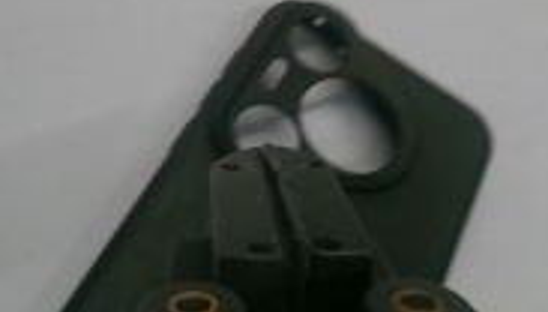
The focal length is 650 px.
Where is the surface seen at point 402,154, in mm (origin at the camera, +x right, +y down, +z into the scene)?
(34, 0, 181)

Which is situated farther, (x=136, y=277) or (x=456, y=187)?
(x=456, y=187)

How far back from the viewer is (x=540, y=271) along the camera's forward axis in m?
0.197

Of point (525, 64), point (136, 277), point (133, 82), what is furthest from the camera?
point (525, 64)

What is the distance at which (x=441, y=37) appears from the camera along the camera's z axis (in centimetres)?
22.4

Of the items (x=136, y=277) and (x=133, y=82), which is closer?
(x=136, y=277)

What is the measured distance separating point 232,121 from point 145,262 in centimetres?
4.4

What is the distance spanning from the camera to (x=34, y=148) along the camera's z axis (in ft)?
0.511

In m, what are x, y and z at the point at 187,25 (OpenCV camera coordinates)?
(-0.026, -0.038, 0.189)

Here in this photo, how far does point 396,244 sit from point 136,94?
7.9cm

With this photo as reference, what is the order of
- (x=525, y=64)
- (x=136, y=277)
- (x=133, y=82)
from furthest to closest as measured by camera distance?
(x=525, y=64), (x=133, y=82), (x=136, y=277)

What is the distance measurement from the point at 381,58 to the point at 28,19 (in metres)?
0.101

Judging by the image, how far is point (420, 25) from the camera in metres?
0.223

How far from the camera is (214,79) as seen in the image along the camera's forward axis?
18.4 cm

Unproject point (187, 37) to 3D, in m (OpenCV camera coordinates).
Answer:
(-0.025, -0.034, 0.187)

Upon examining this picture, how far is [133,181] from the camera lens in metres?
0.162

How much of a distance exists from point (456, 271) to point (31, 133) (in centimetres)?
12.1

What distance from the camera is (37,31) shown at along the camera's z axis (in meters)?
0.170

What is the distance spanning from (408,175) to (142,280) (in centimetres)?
8.0

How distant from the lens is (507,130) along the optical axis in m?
0.217

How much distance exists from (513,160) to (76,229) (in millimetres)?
136

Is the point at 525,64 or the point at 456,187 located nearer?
the point at 456,187

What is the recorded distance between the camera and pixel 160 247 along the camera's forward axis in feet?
0.480
